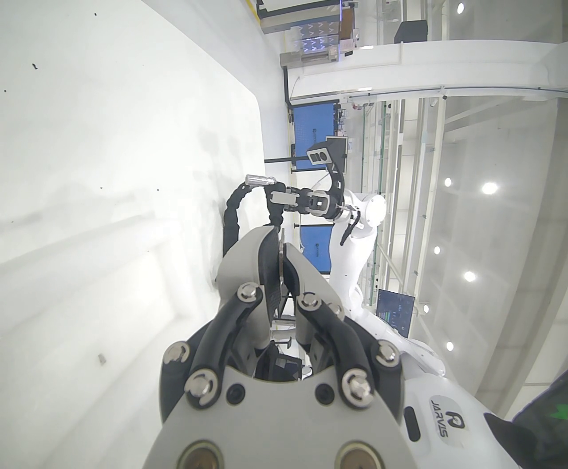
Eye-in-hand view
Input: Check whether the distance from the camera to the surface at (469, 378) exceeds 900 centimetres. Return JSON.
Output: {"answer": false}
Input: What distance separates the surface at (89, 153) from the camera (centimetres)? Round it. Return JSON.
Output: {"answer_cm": 20}
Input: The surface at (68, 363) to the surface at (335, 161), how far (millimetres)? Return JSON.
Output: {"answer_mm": 448}
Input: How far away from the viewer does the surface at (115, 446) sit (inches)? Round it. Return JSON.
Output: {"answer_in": 8}
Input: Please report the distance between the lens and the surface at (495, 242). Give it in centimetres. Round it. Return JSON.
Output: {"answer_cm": 319}
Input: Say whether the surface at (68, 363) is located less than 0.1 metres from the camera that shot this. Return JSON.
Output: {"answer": false}
